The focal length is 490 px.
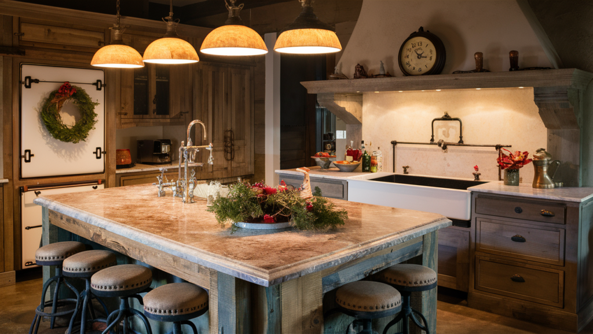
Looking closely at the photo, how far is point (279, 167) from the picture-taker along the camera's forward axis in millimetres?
6637

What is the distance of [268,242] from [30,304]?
2.78m

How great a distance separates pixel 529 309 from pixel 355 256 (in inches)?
88.6

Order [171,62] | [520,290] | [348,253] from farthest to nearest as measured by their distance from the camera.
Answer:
[520,290] → [171,62] → [348,253]

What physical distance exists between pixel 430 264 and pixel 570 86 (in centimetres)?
183

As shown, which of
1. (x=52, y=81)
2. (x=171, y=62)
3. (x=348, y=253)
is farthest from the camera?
(x=52, y=81)

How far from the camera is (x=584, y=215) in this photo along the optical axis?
135 inches

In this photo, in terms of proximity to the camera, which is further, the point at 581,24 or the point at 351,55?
the point at 351,55

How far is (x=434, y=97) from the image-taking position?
4.65m

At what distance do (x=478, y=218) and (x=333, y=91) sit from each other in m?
1.90

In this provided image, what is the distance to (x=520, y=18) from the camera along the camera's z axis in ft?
12.7

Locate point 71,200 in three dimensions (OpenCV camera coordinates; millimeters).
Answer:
(-1473, 218, 3199)

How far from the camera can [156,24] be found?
18.0 feet

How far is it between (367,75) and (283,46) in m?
2.51

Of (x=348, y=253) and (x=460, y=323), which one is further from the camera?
(x=460, y=323)

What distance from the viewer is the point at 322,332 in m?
2.11

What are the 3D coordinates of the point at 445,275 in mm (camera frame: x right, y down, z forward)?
(1227, 894, 4023)

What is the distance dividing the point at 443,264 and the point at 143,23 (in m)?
3.98

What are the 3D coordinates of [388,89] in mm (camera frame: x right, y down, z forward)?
(846, -708, 4477)

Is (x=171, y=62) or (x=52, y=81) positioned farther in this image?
(x=52, y=81)

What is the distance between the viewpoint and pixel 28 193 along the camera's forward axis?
4.50 m

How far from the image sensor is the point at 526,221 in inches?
139

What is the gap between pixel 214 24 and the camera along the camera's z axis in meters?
6.86
